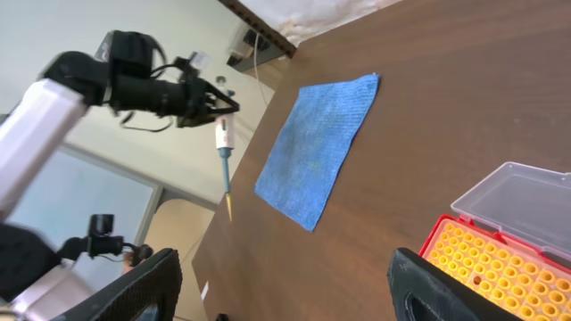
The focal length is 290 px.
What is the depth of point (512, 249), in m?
0.216
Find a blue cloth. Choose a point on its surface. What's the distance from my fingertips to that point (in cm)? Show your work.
Where the fingertips would meet: at (284, 251), depth ≈ 9.9 cm
Blue cloth: at (298, 176), depth ≈ 61.3 cm
Ahead = object depth − fingertip depth = 61.3 − 9.9 = 51.4 cm
Right of the fingertips ≈ 3.1 cm
Down from the fingertips ≈ 0.1 cm
Total distance = √(ahead² + right² + down²) = √(51.4² + 3.1² + 0.1²) = 51.5 cm
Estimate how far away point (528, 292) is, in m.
0.200
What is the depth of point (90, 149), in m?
1.475
